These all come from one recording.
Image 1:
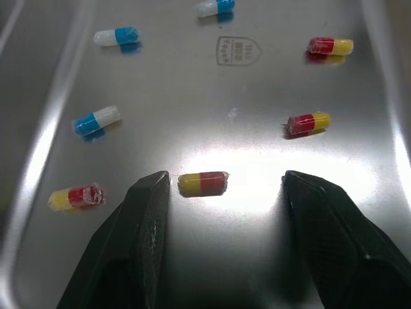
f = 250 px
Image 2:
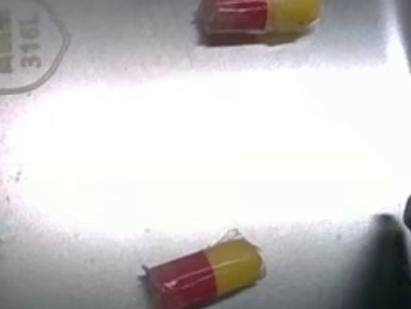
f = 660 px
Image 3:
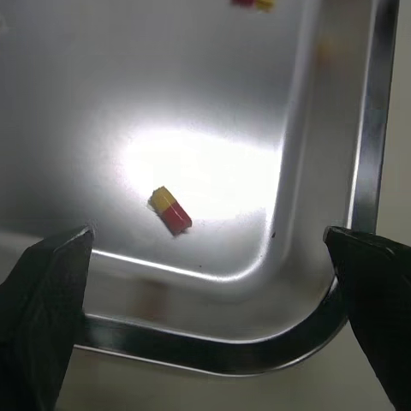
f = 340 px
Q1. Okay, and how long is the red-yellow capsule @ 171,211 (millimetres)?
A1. 20 mm

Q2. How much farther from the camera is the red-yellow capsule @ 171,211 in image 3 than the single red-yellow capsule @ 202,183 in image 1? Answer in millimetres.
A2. 25 mm

